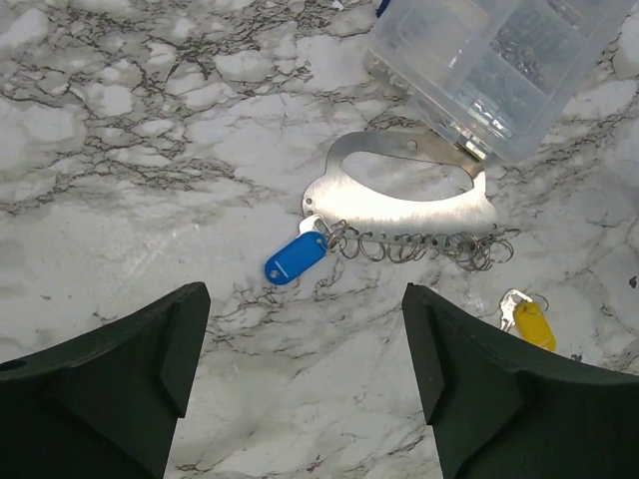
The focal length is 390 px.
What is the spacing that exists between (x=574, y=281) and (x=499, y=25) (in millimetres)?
205

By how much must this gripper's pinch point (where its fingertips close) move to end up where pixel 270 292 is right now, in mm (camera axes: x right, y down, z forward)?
(-30, 15, 126)

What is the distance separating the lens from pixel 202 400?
0.268 meters

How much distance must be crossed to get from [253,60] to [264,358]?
21.0cm

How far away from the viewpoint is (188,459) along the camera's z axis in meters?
0.267

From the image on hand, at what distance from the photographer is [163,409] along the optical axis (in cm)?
10.7

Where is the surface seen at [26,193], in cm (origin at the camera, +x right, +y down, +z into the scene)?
(-19.5, -3.4, 25.4)

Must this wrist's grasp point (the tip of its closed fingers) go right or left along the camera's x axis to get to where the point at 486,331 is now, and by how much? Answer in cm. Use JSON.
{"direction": "right", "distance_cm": 4.7}

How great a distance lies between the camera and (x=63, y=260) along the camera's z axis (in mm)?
257

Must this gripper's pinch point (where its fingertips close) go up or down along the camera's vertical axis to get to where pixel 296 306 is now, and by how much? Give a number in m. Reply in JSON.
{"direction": "down", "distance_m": 0.025}

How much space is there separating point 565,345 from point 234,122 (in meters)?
0.304

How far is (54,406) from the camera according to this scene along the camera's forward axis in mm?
64

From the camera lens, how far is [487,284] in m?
0.297

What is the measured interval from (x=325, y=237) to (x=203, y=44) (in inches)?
6.27

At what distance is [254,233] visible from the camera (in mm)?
274

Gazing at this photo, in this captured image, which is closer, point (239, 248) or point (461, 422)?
point (461, 422)

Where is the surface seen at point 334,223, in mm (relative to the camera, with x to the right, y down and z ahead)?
(9, -15, 281)

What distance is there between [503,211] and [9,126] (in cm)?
35.1

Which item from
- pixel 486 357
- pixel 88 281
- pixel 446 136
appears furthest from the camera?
pixel 446 136

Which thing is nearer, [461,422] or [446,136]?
[461,422]

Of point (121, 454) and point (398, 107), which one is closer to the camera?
point (121, 454)

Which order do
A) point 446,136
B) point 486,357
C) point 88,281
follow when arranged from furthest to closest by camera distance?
point 446,136, point 88,281, point 486,357

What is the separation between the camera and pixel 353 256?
0.282m

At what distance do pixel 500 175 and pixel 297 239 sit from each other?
16.5cm

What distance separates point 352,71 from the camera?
284 millimetres

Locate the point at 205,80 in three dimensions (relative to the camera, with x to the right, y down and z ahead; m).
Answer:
(-0.082, -0.114, 0.270)

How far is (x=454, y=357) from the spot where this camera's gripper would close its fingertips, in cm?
6.7
